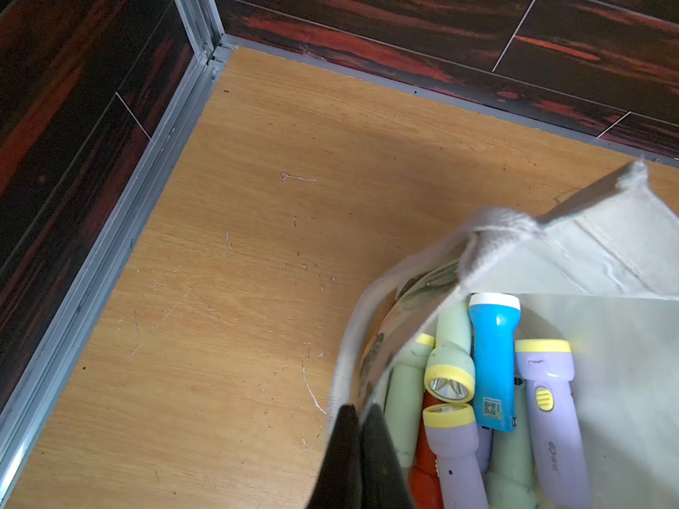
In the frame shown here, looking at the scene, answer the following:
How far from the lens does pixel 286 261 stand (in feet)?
1.161

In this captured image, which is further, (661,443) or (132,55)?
(132,55)

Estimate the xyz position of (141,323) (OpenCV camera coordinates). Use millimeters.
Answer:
(-217, 71, 324)

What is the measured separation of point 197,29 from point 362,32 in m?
0.259

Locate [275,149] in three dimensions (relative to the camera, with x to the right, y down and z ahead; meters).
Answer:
(-0.089, -0.138, 0.408)

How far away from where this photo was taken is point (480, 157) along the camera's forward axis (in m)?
0.438

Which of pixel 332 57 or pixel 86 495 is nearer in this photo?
pixel 86 495

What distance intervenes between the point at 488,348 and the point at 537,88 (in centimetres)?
44.3

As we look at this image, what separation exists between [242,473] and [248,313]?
0.147 m

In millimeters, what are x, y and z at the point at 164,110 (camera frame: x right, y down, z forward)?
(-269, -209, 454)

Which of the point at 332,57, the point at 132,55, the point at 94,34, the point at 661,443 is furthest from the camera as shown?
the point at 332,57

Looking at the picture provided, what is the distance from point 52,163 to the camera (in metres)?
0.323

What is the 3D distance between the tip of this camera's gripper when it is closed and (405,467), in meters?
0.143

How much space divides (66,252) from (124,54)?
0.793ft

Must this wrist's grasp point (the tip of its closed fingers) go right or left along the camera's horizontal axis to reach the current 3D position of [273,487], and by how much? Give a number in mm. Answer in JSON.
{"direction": "left", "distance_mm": 69}

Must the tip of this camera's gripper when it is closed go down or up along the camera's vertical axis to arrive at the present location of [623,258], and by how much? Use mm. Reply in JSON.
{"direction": "up", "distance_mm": 49}

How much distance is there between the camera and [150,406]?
299 mm

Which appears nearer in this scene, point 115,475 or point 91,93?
point 115,475

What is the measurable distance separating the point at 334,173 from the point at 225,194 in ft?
0.483

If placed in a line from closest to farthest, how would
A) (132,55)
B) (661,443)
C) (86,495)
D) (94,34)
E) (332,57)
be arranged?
(661,443), (86,495), (94,34), (132,55), (332,57)

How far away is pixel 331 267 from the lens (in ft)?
1.164

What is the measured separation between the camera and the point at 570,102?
1.467 ft

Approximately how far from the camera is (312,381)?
0.312m

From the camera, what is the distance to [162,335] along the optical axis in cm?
32.0

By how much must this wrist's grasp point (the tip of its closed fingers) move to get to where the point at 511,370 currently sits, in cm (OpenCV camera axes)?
(12.5, 3.1, 11.3)

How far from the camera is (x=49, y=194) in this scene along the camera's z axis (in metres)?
0.328

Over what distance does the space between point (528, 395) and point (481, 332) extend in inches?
2.23
